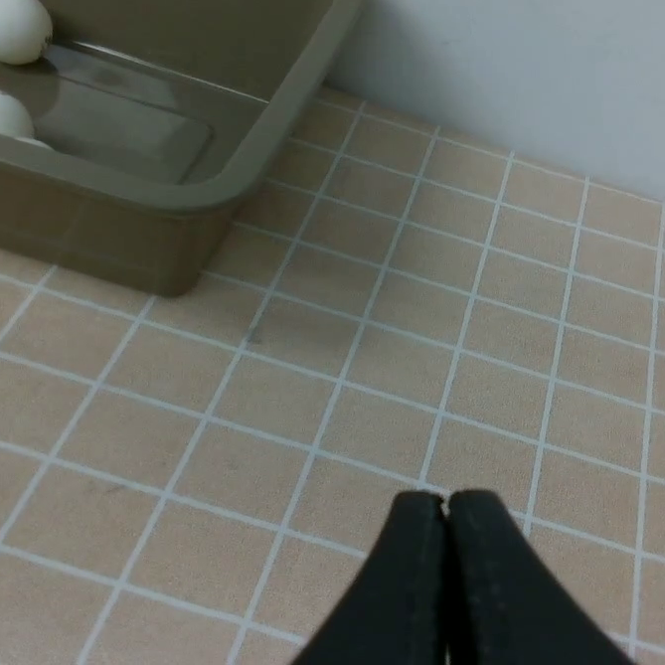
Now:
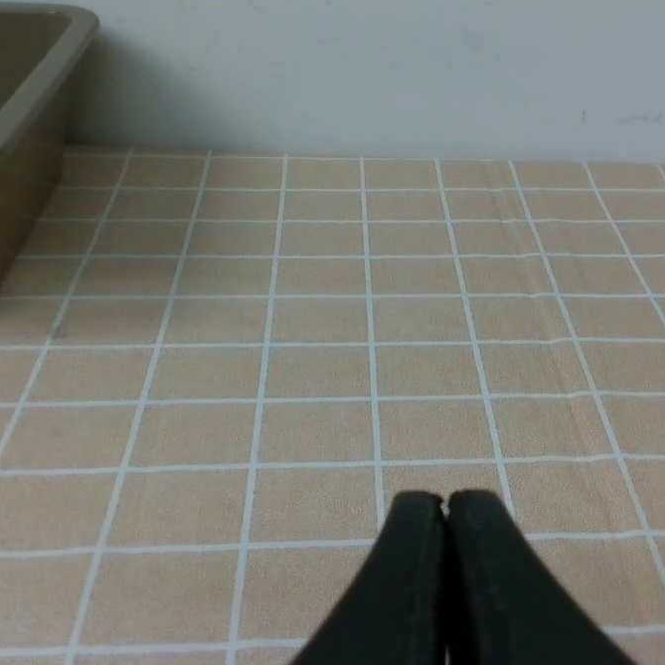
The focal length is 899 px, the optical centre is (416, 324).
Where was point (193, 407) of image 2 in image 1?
[358, 472]
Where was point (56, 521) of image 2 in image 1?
[213, 573]
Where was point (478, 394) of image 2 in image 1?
[632, 546]
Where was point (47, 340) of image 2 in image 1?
[242, 342]
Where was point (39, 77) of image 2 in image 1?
[300, 71]
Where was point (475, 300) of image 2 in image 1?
[658, 418]
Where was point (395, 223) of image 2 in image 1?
[601, 284]
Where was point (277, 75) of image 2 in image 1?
[532, 75]
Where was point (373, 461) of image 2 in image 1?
hidden
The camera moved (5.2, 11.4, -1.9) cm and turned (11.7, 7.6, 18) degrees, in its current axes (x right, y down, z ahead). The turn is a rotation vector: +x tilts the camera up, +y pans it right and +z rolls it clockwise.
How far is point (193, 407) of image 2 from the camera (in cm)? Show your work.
Same point in image 1: (358, 472)
Lens distortion: small
Without the rotation = (358, 472) rotated by (-11.7, -7.6, -18) degrees = (314, 702)
Disparity in y = 702 - 407 = 295 px
Pixels from centre = 702 - 324 = 378 px
Depth = (focal length * move down - pixels from centre * move ahead) / disparity = (899 * 11.4 - 378 * (-1.9)) / 295 = (10248.6 - (-718.2)) / 295 = 10966.8 / 295 = 37.2 cm
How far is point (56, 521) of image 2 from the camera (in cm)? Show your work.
Same point in image 1: (213, 573)
Lens distortion: small
Without the rotation = (213, 573) rotated by (-11.7, -7.6, -18) degrees = (191, 876)
Disparity in y = 876 - 521 = 355 px
Pixels from centre = 876 - 324 = 552 px
Depth = (focal length * move down - pixels from centre * move ahead) / disparity = (899 * 11.4 - 552 * (-1.9)) / 355 = (10248.6 - (-1048.8)) / 355 = 11297.4 / 355 = 31.8 cm
